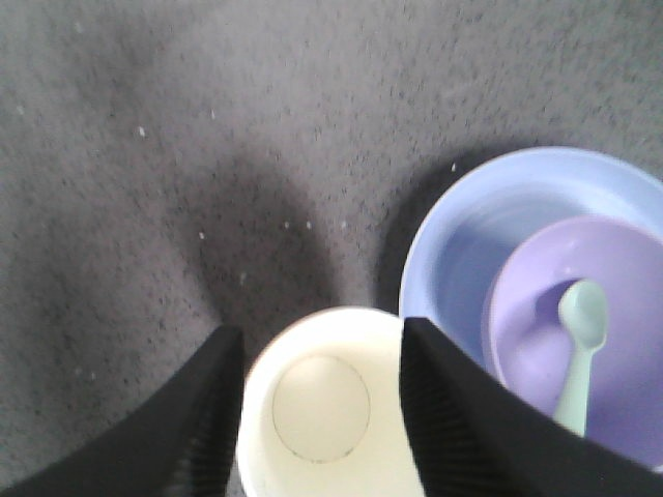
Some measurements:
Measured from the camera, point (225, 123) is 0.342 meters away.
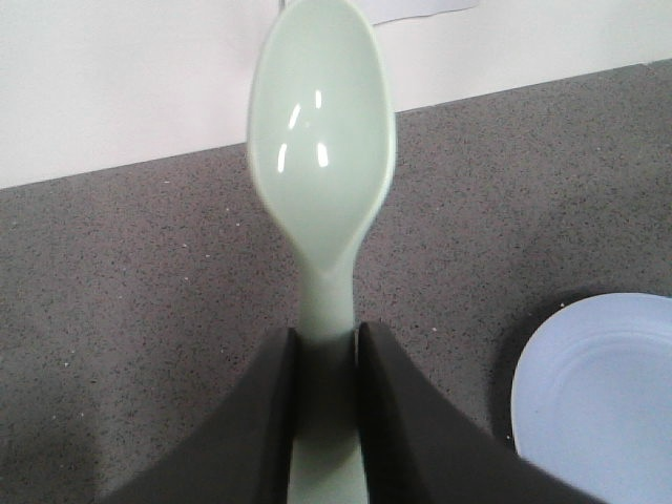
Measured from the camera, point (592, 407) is 0.367 meters away.
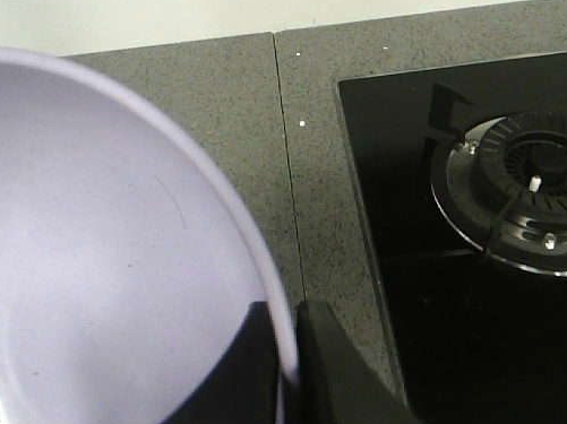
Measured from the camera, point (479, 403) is 0.363 meters away.
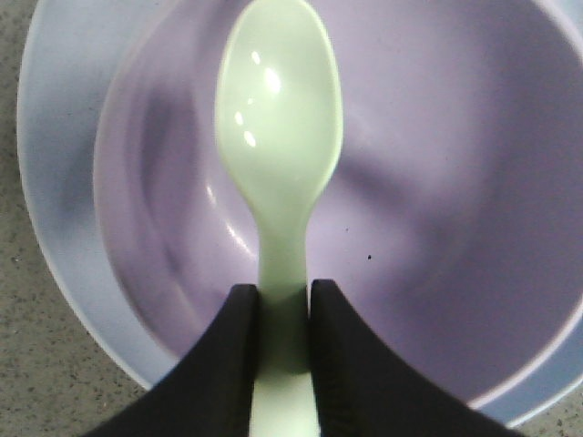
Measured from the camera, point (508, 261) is 0.134 meters away.
